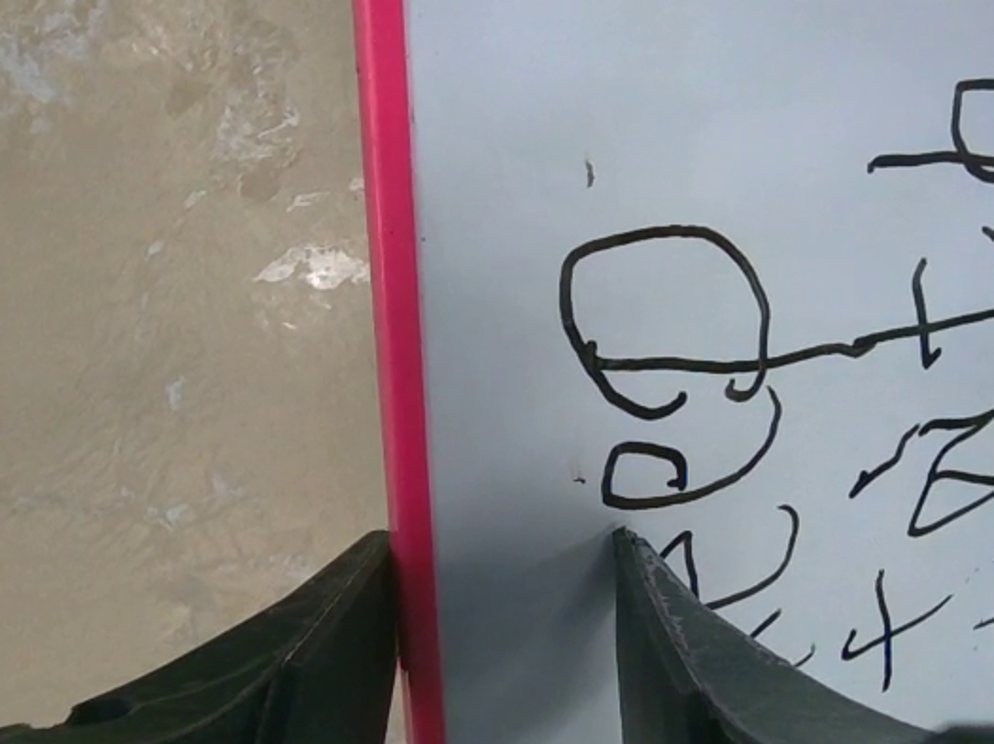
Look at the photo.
<question>What forward advance puts the fingertips level with the whiteboard seen at x=839, y=235 in metres?</question>
<answer>0.05</answer>
<question>Say whether the arm needs to shift left or right to align with the whiteboard seen at x=839, y=235.</question>
<answer>right</answer>
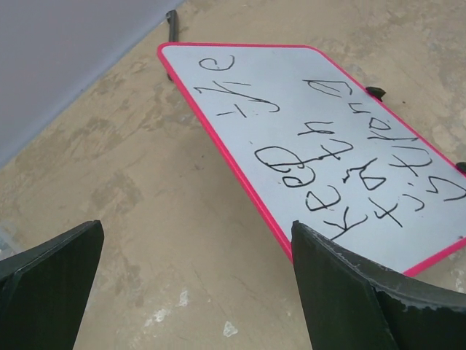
<question>What forward advance puts the fingertips level with the whiteboard seen at x=338, y=169 in metres?</question>
<answer>0.13</answer>
<question>Say whether the arm needs to shift left or right to align with the whiteboard seen at x=338, y=169.</question>
<answer>right</answer>
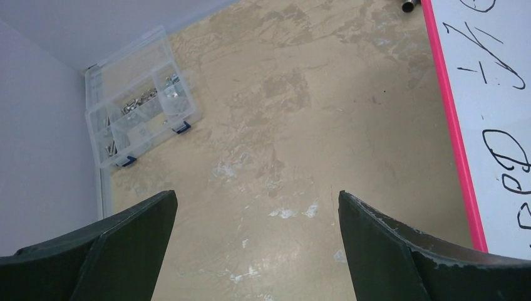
<question>What forward advance puts the fingertips level with the whiteboard seen at x=481, y=27 in metres?</question>
<answer>0.18</answer>
<question>Say whether the arm needs to shift left or right to align with the whiteboard seen at x=481, y=27.</question>
<answer>right</answer>
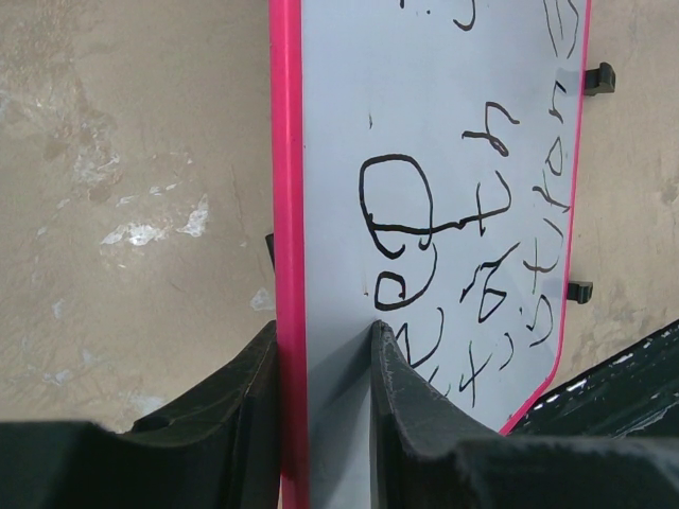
<question>What forward advance puts the fingertips level with the whiteboard seen at x=440, y=80 in metres?</question>
<answer>0.07</answer>
<question>Say whether the arm needs to shift left or right to align with the whiteboard seen at x=440, y=80.</question>
<answer>right</answer>
